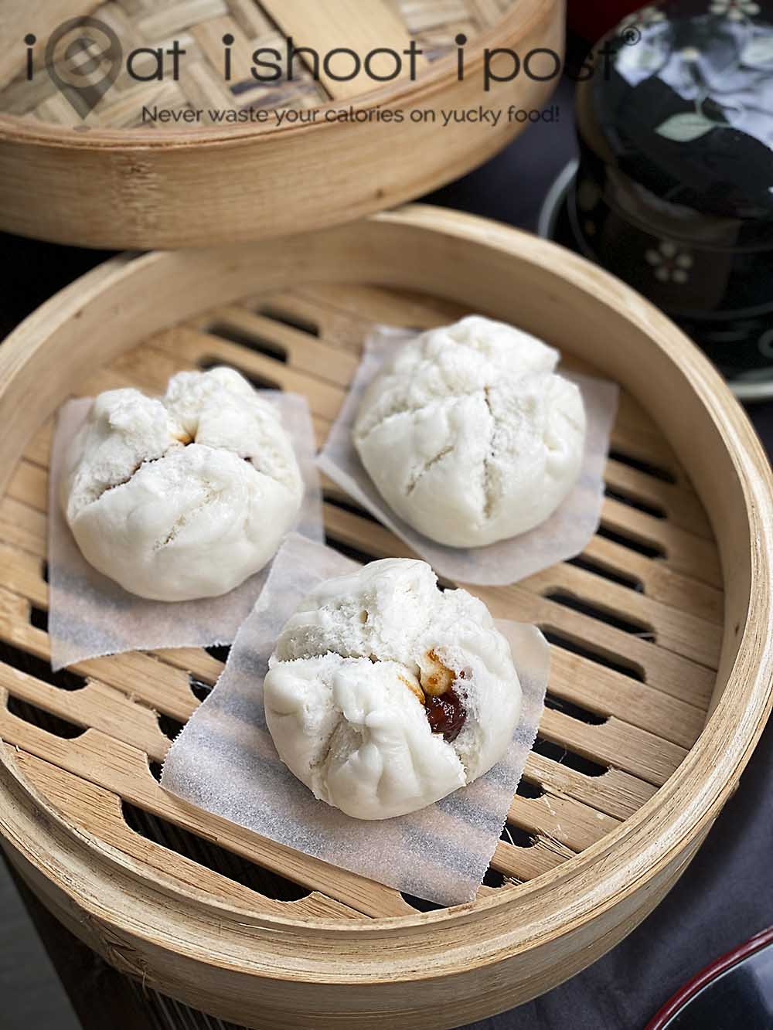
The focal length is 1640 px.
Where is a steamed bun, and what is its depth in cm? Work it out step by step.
Position in the image: (389, 690)
Edge pixels: (283, 760), (493, 622)
Span in pixels = sqrt((493 - 283)^2 + (760 - 622)^2) = 251 px
Actual span ≈ 6.1 cm
Depth = focal length * actual span / span in pixels = 1640 * 6.1 / 251 = 39.9 cm
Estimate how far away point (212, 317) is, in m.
0.497
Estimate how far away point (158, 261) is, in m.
0.467
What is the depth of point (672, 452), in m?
0.475
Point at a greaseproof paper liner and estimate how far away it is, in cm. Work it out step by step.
Position in the image: (291, 809)
Edge pixels: (210, 695), (498, 840)
Span in pixels = sqrt((498 - 210)^2 + (840 - 695)^2) = 322 px
Actual span ≈ 7.9 cm
Depth = focal length * actual span / span in pixels = 1640 * 7.9 / 322 = 40.2 cm
